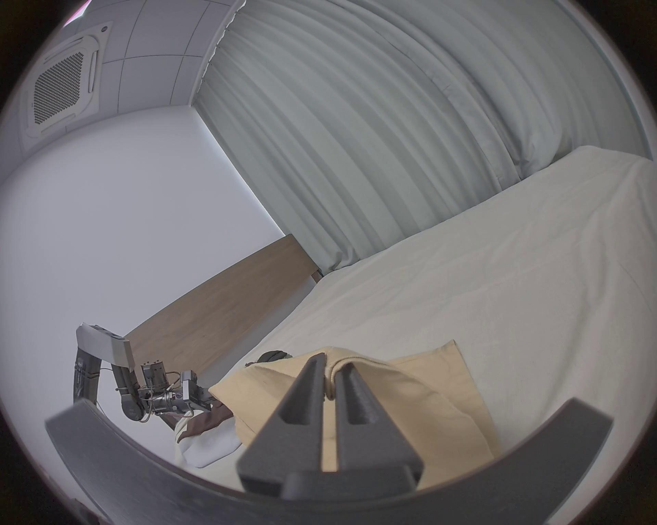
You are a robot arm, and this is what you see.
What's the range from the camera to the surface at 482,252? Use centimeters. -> 40.0 cm.
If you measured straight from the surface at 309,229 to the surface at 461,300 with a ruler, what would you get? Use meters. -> 1.178 m.
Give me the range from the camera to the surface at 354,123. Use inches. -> 33.1 in.
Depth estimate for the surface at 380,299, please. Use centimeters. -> 57.7 cm.
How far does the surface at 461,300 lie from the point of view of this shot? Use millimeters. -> 328 mm.
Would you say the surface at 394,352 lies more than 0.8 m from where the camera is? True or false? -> False.
